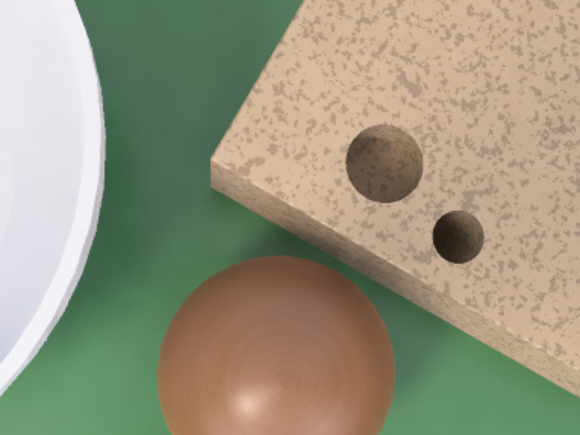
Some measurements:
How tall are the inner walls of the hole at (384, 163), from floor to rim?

0.6 inches

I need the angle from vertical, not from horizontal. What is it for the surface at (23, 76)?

36°

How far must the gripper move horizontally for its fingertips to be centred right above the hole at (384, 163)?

2.7 inches

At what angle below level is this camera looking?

83°

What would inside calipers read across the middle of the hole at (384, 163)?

0.7 inches

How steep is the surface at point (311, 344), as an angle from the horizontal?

22°

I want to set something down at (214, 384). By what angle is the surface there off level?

35°

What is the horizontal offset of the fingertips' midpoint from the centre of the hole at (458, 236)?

2.4 inches

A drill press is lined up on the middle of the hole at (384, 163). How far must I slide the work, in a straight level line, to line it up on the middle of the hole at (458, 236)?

0.9 inches

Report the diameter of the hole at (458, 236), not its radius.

0.5 inches

